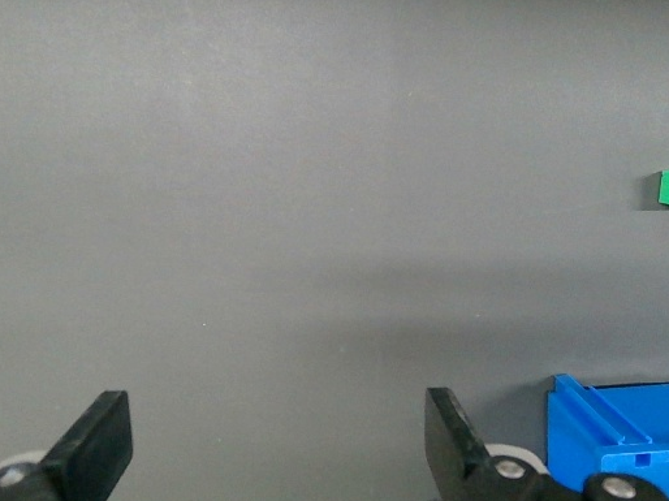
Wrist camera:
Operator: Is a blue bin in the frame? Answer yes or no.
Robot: Yes
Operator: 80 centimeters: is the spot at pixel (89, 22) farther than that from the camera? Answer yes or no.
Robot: No
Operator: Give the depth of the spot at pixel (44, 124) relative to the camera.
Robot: Depth: 52.2 centimeters.
